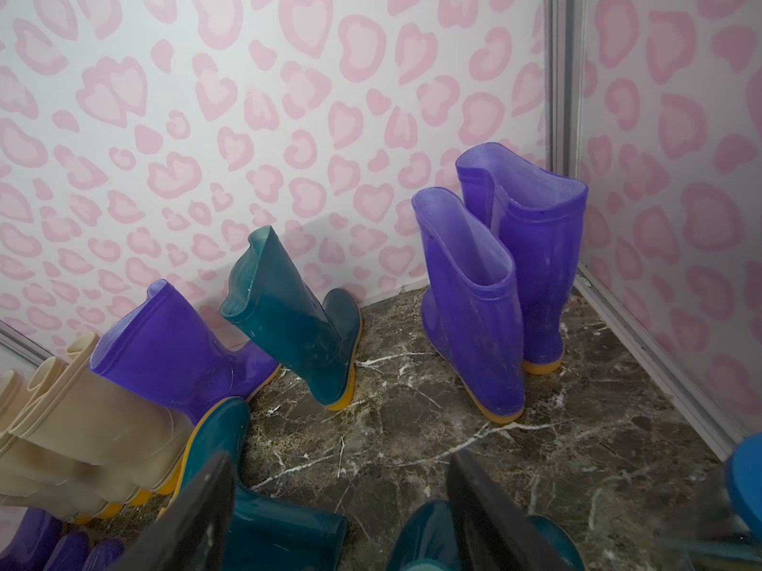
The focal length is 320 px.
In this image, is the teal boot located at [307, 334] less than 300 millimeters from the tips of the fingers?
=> no
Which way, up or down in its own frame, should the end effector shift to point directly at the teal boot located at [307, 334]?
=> down
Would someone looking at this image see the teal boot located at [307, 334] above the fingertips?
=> yes
